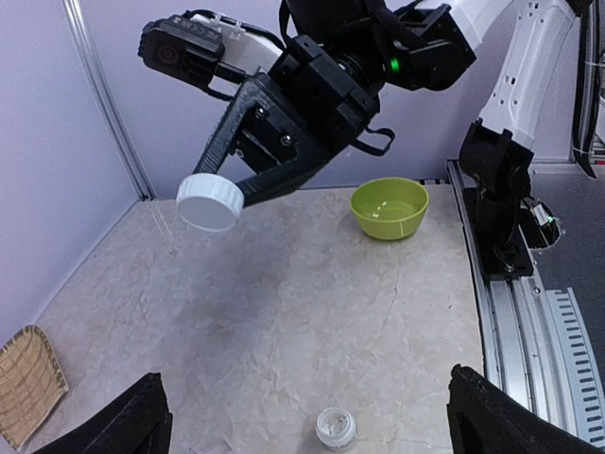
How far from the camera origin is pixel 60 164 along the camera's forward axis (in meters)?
0.568

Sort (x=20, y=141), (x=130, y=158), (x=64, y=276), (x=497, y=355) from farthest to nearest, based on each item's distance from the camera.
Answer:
(x=130, y=158), (x=64, y=276), (x=20, y=141), (x=497, y=355)

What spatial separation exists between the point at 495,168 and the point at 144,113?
72.1 centimetres

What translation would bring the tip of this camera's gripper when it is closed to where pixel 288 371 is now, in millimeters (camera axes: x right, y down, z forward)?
(-17, 101, 237)

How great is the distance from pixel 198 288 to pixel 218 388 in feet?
0.569

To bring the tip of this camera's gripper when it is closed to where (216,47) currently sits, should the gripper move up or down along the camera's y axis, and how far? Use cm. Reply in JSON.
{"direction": "up", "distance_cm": 15.6}

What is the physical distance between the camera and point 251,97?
0.557 ft

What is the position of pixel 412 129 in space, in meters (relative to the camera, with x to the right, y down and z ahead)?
(0.204, -0.184, 0.585)

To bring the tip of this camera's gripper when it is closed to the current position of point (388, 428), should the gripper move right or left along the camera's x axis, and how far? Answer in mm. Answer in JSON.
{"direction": "right", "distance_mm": 75}

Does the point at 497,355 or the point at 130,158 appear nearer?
the point at 497,355

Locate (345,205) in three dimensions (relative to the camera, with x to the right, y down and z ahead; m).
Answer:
(0.070, -0.037, 0.555)

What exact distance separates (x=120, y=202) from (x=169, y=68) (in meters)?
0.671

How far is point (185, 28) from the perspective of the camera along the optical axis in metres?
0.166

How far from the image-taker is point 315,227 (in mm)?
525

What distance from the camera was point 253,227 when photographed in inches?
22.10

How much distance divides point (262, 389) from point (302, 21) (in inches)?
13.36

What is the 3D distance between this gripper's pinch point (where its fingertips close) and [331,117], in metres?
0.132

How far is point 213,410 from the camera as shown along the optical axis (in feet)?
1.005

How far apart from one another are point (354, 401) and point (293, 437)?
2.68 inches

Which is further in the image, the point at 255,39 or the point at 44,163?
the point at 44,163

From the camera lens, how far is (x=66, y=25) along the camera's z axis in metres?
0.525

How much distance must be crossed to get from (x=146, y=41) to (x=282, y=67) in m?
0.087

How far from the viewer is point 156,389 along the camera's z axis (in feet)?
0.287

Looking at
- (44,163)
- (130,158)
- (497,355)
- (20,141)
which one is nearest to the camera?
(497,355)

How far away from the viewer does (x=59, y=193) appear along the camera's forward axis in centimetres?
56.6

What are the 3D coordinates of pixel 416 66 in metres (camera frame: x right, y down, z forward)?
(0.083, -0.118, 0.217)

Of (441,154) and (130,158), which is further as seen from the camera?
(130,158)
